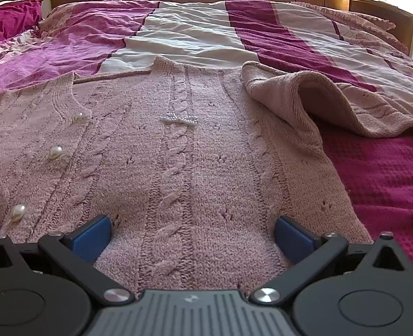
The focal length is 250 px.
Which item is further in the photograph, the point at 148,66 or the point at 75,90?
the point at 148,66

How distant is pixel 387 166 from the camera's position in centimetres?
19.0

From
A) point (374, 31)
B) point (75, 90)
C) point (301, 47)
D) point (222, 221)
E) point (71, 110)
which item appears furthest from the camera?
point (374, 31)

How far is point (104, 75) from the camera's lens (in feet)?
1.154

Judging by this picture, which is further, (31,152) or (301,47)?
(301,47)

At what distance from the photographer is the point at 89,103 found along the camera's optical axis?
0.283 meters

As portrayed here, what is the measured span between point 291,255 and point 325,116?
0.171m

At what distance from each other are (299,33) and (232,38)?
0.950 feet

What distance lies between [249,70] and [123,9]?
0.897 meters

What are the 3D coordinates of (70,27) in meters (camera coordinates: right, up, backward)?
(-0.504, 0.524, -0.746)

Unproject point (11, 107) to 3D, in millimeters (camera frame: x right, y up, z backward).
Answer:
(-287, 88, -286)

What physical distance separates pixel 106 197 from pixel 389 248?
0.154 meters

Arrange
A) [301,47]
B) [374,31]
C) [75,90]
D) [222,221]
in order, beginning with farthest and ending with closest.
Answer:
1. [374,31]
2. [301,47]
3. [75,90]
4. [222,221]

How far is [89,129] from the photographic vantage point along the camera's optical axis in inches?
8.77

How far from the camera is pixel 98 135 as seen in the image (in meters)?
0.214

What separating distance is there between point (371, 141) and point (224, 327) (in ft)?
0.807

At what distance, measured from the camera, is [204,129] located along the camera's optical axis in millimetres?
225

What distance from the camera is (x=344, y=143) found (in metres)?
0.215

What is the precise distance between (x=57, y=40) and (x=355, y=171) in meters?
0.988

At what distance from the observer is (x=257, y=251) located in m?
0.125

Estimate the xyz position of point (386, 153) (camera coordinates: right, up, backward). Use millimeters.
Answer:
(178, 12, -204)

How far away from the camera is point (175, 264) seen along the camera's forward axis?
118 millimetres

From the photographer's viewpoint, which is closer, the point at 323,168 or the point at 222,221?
the point at 222,221
